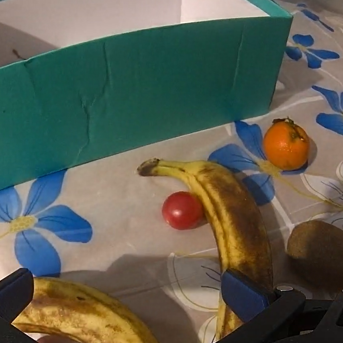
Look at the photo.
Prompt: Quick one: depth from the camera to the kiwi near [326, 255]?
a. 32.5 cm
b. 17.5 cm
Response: b

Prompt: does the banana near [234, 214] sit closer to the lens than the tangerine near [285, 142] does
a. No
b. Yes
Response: b

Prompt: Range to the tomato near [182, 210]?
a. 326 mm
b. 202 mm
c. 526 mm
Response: b

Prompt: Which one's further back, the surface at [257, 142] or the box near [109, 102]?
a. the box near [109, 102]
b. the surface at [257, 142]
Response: b

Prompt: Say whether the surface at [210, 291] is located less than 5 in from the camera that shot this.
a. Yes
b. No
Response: b

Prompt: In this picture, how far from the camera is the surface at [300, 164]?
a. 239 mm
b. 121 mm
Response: a

